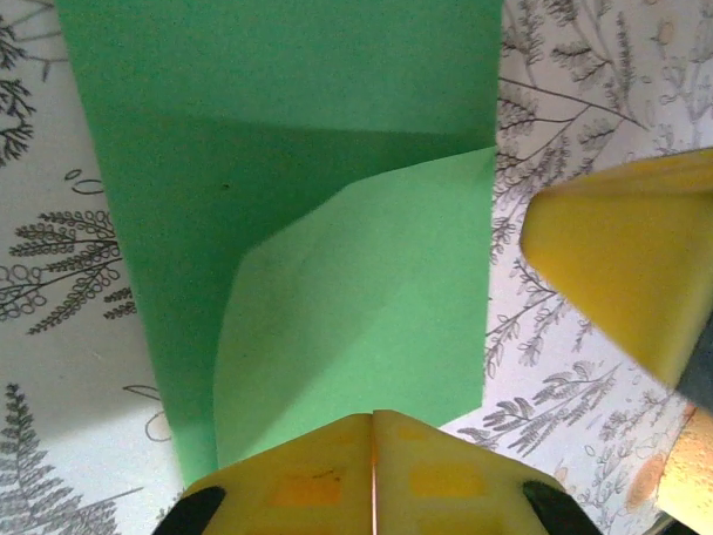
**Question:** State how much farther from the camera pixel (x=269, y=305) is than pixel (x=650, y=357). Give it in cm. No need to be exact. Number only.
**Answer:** 3

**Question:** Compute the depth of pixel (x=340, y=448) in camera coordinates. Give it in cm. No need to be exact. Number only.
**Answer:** 7

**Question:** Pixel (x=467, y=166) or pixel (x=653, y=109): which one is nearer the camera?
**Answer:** pixel (x=467, y=166)

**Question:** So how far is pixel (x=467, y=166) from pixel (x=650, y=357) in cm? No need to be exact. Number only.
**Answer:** 7

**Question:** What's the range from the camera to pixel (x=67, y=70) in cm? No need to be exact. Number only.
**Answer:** 7

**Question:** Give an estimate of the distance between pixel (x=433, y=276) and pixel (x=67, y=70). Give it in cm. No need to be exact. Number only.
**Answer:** 9

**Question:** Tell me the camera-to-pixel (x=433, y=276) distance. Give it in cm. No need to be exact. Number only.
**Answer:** 13

